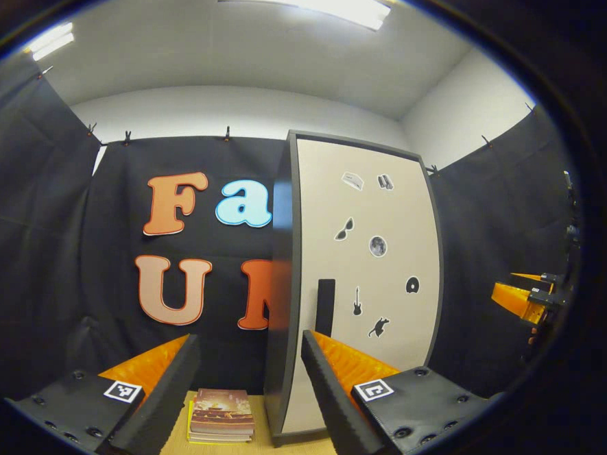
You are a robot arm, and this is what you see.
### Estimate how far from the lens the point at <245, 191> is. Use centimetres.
94.0 centimetres.

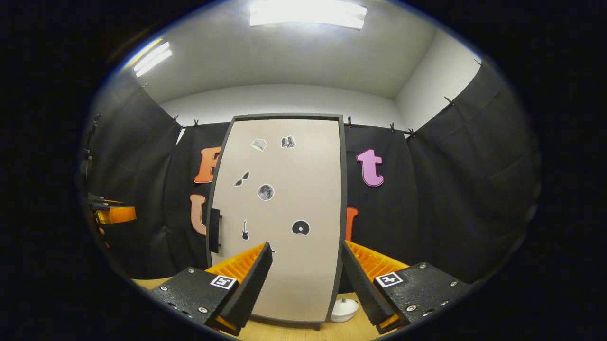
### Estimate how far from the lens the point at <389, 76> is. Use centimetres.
123.1 centimetres.

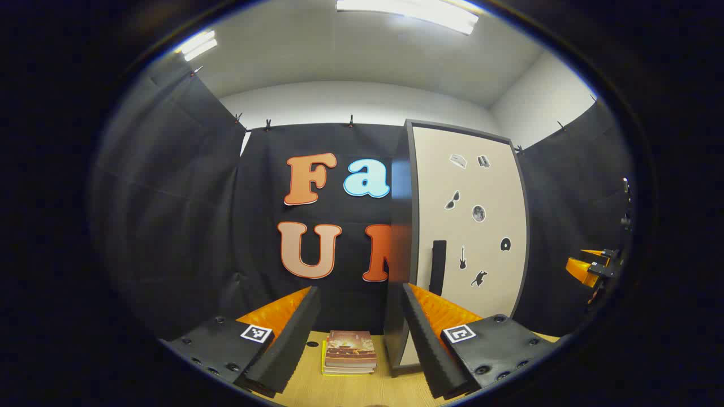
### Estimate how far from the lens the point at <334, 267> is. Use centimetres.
82.3 centimetres.

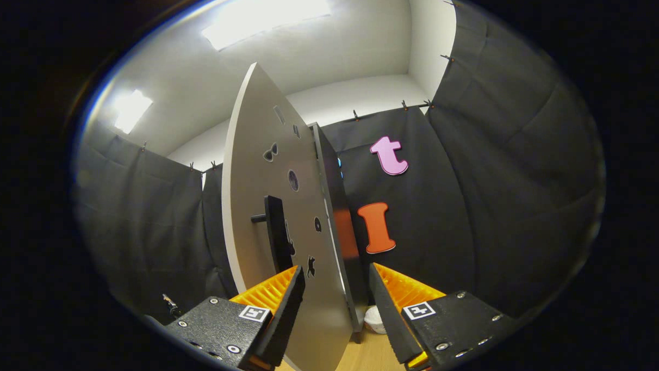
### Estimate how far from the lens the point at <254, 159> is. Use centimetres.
19.0 centimetres.

